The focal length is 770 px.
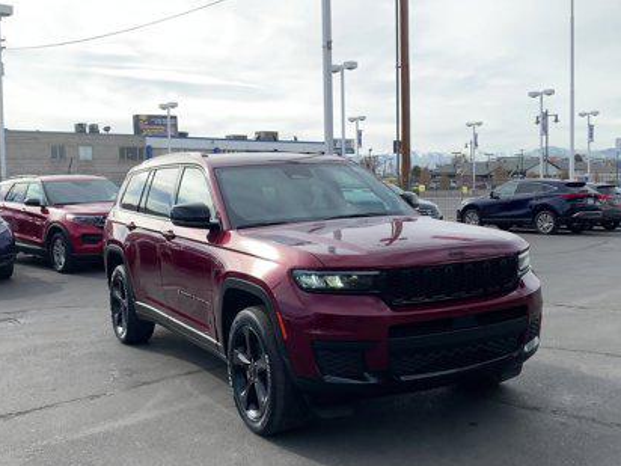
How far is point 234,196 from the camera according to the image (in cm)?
553

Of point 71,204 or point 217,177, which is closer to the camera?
point 217,177

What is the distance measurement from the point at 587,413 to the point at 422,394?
1.14 meters

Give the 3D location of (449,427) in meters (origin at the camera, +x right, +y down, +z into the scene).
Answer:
(0.87, 1.22, 4.80)

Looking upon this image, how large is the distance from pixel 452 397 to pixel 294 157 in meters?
2.29

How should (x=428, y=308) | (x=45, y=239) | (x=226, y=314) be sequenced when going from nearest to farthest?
(x=428, y=308) → (x=226, y=314) → (x=45, y=239)

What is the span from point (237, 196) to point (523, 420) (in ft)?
8.07

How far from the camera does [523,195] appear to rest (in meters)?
21.0

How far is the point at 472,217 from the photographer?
73.2ft

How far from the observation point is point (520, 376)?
583cm

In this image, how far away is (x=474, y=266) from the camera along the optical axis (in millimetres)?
4465

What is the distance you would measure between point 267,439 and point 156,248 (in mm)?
2272

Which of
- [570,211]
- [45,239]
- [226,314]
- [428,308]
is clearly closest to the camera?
[428,308]

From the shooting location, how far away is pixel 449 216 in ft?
98.7

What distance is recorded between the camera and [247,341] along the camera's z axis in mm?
4859

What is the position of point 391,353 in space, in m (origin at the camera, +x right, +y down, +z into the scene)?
(0.44, 0.65, 4.18)

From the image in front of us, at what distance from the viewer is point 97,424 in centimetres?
512

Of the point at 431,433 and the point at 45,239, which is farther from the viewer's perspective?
the point at 45,239

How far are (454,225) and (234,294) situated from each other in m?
1.53

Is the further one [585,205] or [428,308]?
[585,205]

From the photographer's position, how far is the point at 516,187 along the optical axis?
2129 centimetres

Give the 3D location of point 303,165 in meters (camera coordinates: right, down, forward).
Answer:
(-0.05, -0.53, 6.06)

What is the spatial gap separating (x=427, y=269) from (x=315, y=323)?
0.69 m
